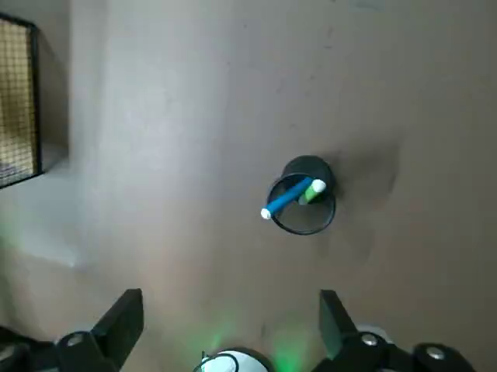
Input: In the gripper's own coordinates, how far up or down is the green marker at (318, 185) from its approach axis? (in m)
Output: 0.033 m up
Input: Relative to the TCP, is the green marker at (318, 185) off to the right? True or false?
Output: true
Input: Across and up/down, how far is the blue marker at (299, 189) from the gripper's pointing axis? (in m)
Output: 0.070 m right, then 0.026 m up
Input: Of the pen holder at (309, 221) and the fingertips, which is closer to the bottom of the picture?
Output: the fingertips
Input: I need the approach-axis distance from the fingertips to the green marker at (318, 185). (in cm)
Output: 20.6 cm
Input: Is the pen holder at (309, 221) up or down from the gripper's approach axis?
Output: down
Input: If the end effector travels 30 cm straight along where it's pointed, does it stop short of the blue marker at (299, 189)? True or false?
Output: false
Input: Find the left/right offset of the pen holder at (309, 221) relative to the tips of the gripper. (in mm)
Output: 97 mm right
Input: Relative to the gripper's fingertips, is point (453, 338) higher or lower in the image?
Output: lower
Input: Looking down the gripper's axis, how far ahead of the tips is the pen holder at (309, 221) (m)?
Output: 0.291 m
